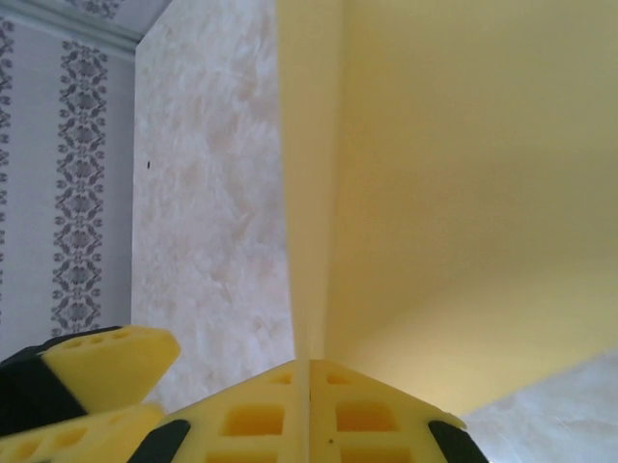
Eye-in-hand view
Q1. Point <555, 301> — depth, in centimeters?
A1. 17.6 centimeters

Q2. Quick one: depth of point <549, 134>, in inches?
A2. 7.1 inches

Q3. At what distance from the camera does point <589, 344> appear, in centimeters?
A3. 16.6 centimeters

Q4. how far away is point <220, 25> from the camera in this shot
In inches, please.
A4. 16.5 inches

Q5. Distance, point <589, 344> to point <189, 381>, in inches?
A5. 15.3 inches

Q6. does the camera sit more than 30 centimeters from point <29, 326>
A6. yes

